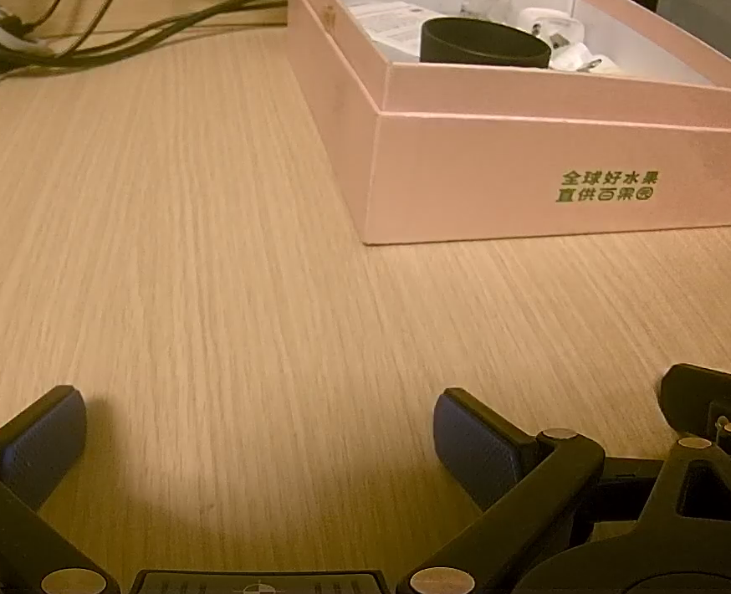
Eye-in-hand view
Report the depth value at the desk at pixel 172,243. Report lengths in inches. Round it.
Estimated at 9 in.

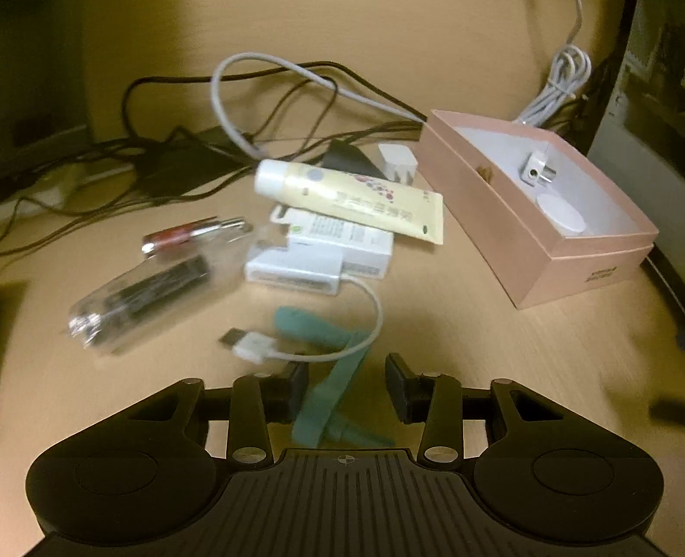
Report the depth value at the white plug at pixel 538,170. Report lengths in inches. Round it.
Estimated at 12 in.

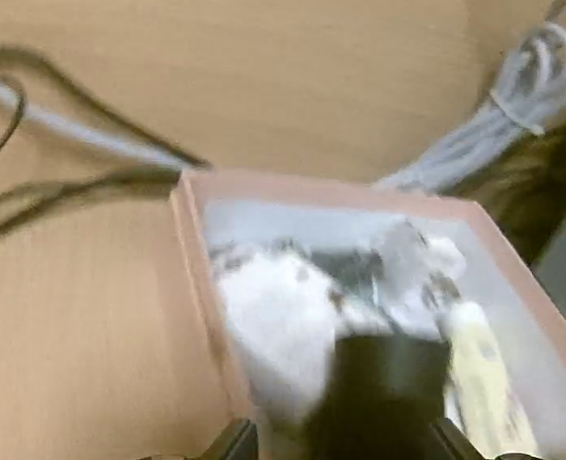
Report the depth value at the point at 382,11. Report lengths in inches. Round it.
Estimated at 13 in.

